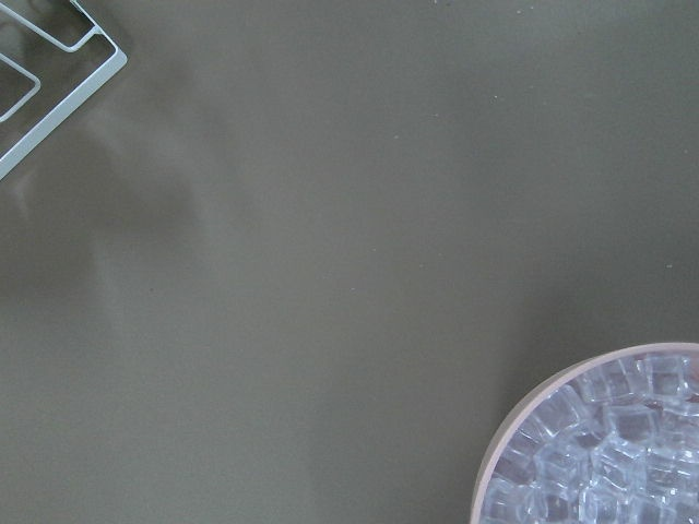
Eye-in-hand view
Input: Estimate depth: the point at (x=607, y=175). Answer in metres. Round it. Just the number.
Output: 0.34
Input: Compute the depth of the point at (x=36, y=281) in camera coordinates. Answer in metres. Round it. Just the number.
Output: 0.36
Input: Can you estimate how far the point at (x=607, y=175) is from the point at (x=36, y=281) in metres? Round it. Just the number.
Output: 0.40
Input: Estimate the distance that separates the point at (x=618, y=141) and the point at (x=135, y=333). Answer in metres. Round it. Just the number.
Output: 0.35
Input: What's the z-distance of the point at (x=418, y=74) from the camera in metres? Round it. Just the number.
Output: 0.36
